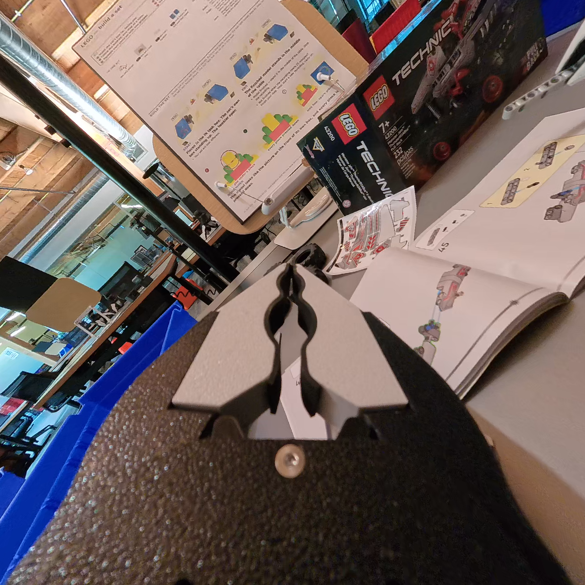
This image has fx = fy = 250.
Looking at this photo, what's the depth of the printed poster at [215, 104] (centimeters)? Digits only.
39.1
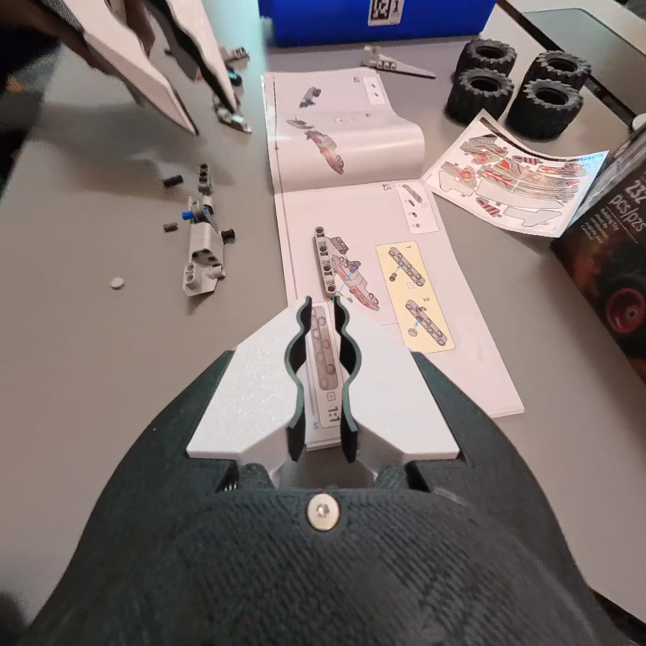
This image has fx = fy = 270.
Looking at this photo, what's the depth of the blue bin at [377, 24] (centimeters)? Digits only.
32.7
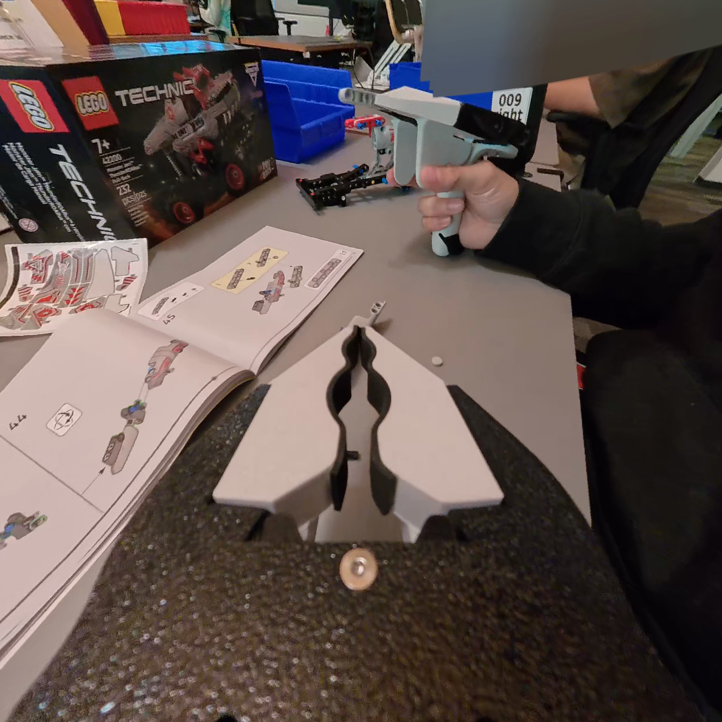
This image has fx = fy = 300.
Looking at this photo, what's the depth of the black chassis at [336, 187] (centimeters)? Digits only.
39.9
